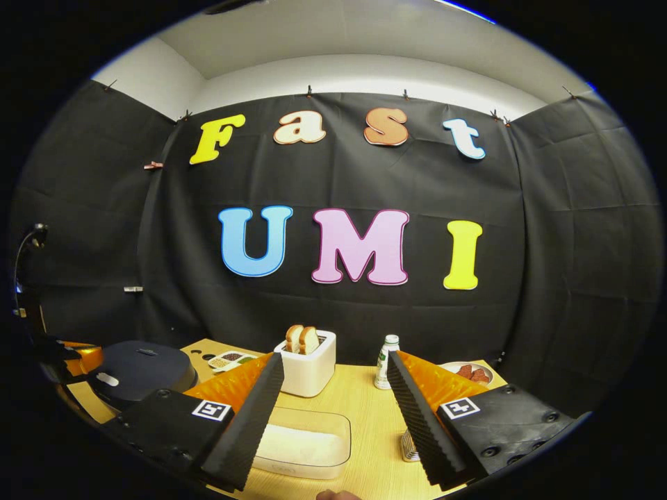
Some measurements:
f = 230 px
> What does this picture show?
It shows a gripper's two jaws over a wooden table with a toaster and other items, in front of a black cloth with colourful letters on it.
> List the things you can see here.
There is a white toaster with bread in it, a clear tray, a white bottle, a plate of food, a round dark object, a wooden table and colourful letters on a black cloth.
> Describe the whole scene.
A fisheye view looks past two dark gripper jaws with orange parts at a light wooden table. A white toaster holding slices of bread stands on the table, with a clear tray in front of it and a white bottle to its right. Behind the table hangs a black cloth with large colourful letters spelling "Fast UMI".
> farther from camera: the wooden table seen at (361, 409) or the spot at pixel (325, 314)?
spot at pixel (325, 314)
